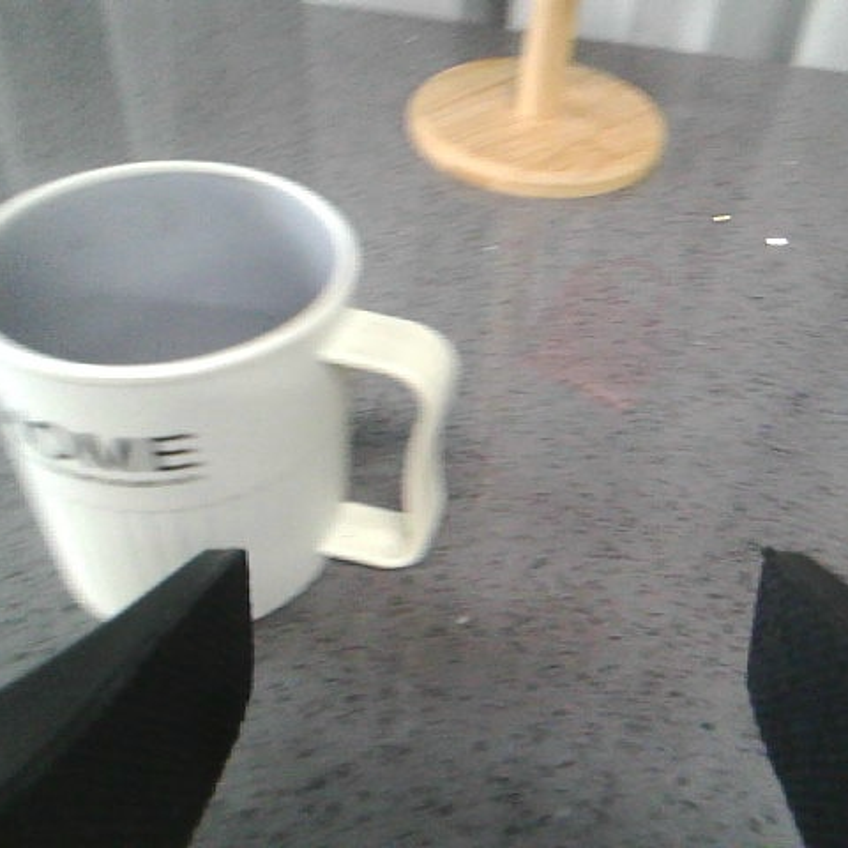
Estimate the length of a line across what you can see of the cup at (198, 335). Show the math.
True span ≈ 11.8 cm
Opposite edges: (122, 165), (310, 582)
Span in the image = √((310 - 122)² + (582 - 165)²) = 457 px
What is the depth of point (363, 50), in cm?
51.2
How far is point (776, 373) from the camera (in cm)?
33.3
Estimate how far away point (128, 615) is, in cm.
9.5
